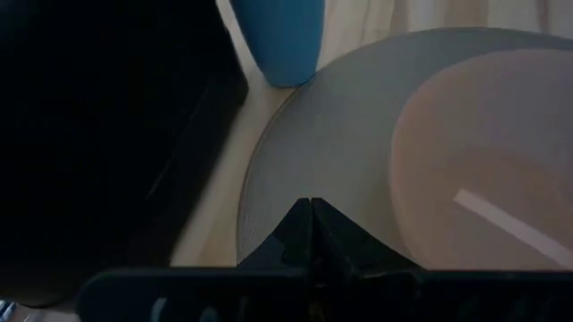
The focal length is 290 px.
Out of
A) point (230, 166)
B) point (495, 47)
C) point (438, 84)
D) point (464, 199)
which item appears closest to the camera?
point (438, 84)

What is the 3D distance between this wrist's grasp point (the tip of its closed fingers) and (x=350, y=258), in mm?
46

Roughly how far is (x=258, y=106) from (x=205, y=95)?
0.197 feet

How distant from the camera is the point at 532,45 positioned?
0.26 m

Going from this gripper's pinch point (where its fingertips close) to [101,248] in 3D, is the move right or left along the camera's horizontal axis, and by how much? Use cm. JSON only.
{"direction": "left", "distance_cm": 10.9}

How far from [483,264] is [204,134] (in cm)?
21.1

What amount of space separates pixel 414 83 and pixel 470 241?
0.14 m

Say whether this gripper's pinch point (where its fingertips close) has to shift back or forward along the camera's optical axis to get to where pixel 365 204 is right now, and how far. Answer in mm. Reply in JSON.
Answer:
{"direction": "forward", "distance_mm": 100}

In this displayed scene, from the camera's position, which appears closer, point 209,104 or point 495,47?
point 209,104

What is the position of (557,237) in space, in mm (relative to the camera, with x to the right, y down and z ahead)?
(174, 47, 185)

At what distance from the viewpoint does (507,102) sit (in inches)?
7.65

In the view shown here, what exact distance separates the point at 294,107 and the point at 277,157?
5.3cm

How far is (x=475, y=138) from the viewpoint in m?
0.21

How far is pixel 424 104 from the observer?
174 millimetres

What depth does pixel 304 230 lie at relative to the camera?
7.7 centimetres

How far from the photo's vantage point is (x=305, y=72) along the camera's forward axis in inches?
10.47

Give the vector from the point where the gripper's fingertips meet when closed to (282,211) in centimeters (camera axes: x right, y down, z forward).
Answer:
(-1.5, 1.6, 10.4)

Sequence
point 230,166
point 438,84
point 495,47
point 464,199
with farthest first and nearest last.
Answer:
1. point 495,47
2. point 230,166
3. point 464,199
4. point 438,84

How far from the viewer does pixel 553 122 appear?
0.20m

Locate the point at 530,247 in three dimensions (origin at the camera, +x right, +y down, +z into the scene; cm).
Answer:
(15.6, 5.4, 18.4)

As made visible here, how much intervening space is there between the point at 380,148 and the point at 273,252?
183 millimetres

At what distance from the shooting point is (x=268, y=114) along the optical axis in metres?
0.26

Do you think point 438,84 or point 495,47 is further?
point 495,47

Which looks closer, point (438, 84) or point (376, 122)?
point (438, 84)

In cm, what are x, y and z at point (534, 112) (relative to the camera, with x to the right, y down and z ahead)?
(16.8, -3.5, 19.5)

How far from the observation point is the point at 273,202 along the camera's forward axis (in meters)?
0.22

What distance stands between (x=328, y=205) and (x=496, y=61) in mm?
160
